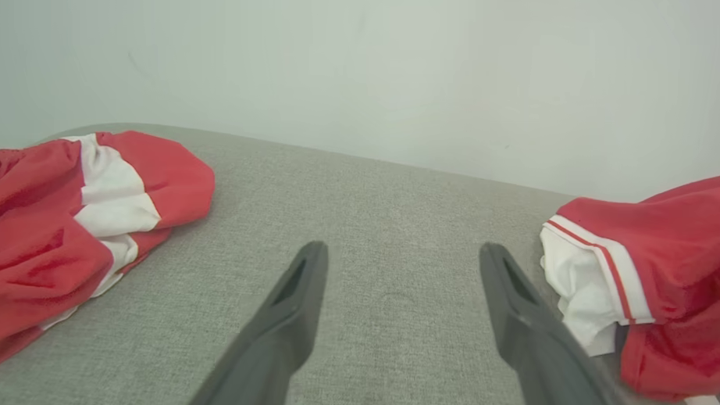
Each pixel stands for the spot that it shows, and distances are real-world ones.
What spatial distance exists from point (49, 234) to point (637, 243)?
350 millimetres

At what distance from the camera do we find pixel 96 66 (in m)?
0.587

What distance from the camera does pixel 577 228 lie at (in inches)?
11.90

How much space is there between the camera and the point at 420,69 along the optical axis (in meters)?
0.573

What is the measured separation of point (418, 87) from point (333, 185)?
29.5 cm

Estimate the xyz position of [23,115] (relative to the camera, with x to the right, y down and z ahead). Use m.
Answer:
(-0.528, -0.137, 0.625)

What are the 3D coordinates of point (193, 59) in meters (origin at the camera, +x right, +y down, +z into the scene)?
(-0.241, -0.208, 0.577)

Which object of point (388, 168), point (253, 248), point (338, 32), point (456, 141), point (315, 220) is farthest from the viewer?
point (456, 141)

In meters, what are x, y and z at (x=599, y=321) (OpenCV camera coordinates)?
(0.144, 0.072, 0.217)

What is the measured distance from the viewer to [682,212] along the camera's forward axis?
23.2 centimetres

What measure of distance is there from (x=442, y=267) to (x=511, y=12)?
43.4 centimetres

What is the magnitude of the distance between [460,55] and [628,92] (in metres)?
0.281

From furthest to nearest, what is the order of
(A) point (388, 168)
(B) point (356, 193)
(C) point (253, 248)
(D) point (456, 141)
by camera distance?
(D) point (456, 141) → (A) point (388, 168) → (B) point (356, 193) → (C) point (253, 248)

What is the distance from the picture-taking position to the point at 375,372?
201 millimetres

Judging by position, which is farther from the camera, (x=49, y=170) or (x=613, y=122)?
(x=613, y=122)

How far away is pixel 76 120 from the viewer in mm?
626

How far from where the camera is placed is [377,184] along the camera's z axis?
0.381 meters

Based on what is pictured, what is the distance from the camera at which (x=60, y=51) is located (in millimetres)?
578

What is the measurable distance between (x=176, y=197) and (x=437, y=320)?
0.646 feet

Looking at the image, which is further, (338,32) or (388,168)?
(338,32)

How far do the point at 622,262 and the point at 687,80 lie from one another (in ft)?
1.812

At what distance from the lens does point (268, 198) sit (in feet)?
1.069

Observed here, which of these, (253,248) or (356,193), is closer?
(253,248)
